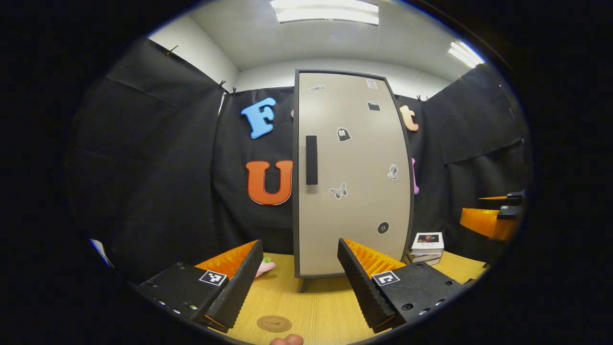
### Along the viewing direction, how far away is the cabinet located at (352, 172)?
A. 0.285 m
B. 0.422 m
B

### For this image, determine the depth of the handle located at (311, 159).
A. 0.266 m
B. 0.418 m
B

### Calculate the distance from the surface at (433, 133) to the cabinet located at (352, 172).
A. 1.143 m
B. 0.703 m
A

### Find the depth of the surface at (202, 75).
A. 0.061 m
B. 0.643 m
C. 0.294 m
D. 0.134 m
B

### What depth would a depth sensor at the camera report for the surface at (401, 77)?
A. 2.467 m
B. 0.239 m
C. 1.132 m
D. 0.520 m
C

